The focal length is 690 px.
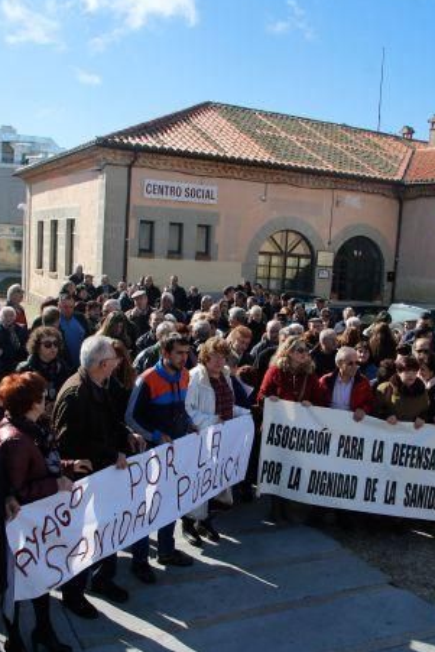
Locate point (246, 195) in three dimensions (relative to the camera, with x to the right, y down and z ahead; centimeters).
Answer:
(87, -392, 2086)

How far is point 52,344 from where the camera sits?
573cm

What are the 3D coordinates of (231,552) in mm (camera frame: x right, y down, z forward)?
(120, 1887, 5659)

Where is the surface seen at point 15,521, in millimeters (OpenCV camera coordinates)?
(-1127, 1087, 3817)

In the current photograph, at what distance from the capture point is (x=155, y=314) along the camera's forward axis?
8924mm

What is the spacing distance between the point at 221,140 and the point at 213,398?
16.7m

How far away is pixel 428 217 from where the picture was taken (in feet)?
74.1

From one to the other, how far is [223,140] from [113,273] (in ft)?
18.4

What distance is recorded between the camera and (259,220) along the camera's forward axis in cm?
2121

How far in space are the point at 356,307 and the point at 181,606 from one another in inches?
606

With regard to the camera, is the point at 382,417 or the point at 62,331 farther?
the point at 62,331

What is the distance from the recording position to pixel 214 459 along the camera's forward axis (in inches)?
224

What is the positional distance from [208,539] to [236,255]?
15.6 metres

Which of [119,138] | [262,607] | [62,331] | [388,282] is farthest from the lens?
[388,282]

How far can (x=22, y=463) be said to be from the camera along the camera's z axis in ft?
12.5

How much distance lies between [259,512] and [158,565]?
1.59m

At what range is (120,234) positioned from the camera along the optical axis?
19.2 meters

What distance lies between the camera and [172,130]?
815 inches

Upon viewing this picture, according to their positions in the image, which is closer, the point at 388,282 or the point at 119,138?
the point at 119,138

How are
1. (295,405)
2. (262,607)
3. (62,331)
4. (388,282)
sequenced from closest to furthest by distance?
(262,607)
(295,405)
(62,331)
(388,282)

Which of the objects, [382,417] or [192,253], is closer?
[382,417]

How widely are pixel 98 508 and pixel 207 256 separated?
16.5 metres

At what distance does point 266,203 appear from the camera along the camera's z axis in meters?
21.2
